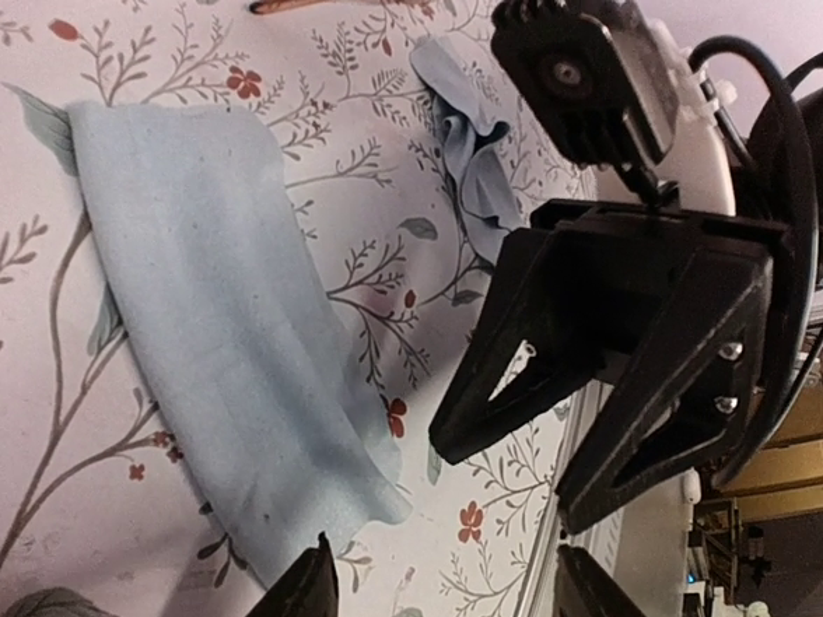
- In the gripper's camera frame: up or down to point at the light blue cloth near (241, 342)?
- Up.
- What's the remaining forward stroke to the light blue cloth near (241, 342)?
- 1.6 inches.
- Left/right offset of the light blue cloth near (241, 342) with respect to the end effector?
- 2.1 inches left.
